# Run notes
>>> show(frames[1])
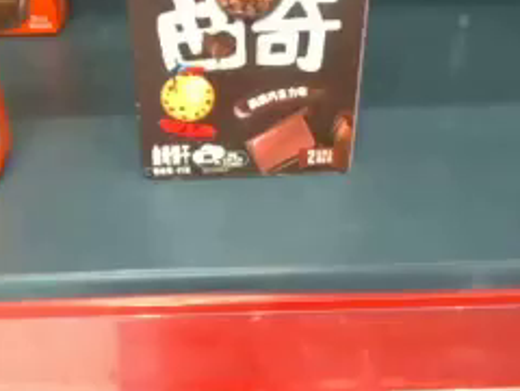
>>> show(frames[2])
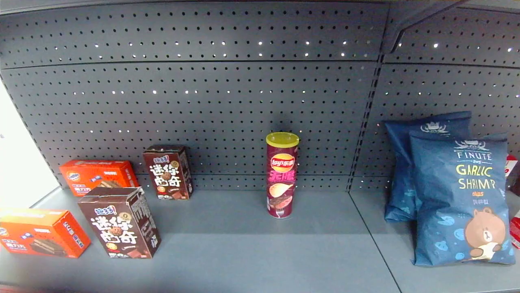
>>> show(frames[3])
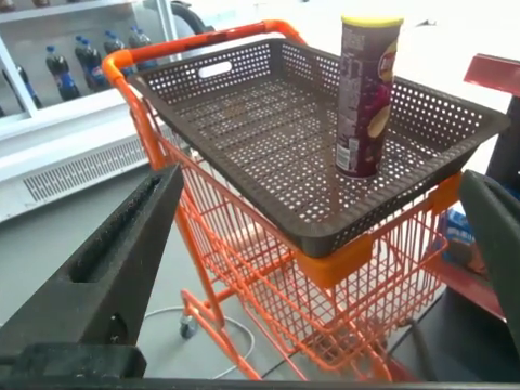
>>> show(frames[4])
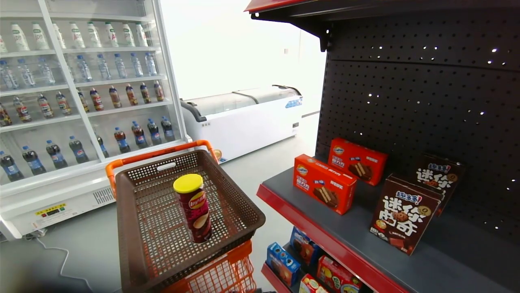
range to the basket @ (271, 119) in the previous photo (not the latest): 64.6 cm
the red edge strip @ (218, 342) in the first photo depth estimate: 24.0 cm
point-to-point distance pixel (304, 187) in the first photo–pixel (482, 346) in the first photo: 9.3 cm
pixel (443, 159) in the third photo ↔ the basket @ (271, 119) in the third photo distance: 33.1 cm
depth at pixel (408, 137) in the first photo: 33.4 cm
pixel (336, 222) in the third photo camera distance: 33.2 cm
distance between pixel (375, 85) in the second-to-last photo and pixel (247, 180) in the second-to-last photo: 17.5 cm
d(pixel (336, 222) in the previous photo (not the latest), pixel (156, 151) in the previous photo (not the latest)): 39.8 cm
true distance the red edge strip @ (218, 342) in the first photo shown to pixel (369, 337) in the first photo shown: 5.1 cm
